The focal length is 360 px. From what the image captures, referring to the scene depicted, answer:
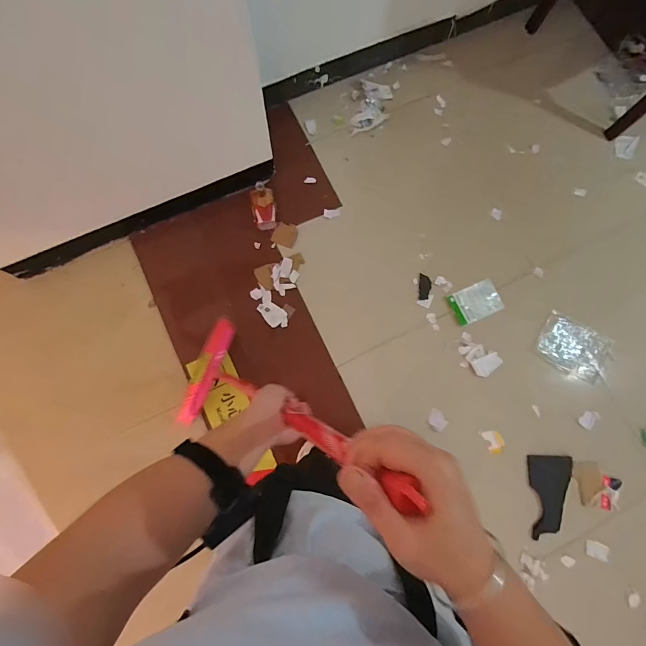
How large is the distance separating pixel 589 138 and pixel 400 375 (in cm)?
117.1

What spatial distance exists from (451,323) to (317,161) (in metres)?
0.736

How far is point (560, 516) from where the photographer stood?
1081mm

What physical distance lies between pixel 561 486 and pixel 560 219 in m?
0.910

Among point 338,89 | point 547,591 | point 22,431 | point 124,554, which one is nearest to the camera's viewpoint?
point 124,554

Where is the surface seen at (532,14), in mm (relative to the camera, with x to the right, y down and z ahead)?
(787, -1160, 1344)

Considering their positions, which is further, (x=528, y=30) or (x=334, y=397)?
(x=528, y=30)

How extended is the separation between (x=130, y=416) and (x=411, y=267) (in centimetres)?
101.6

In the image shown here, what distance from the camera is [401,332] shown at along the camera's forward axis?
1233 mm

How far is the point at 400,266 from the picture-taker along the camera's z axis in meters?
1.244

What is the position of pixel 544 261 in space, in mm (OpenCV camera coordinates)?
(769, -213, 1240)

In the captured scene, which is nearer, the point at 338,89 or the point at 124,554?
the point at 124,554

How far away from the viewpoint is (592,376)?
1.174m

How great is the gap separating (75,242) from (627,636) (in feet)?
6.651

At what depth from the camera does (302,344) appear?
1.176m

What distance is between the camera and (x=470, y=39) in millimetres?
1382

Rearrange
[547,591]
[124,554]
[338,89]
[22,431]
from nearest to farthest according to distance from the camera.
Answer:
1. [124,554]
2. [22,431]
3. [547,591]
4. [338,89]

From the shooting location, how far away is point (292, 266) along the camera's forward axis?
1204 millimetres

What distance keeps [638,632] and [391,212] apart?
1457 mm

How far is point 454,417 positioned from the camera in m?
1.164

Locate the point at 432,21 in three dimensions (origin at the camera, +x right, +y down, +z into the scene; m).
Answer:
(0.400, -1.108, 1.313)

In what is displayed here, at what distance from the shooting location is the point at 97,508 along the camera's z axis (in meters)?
0.290

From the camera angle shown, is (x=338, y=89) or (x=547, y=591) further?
(x=338, y=89)
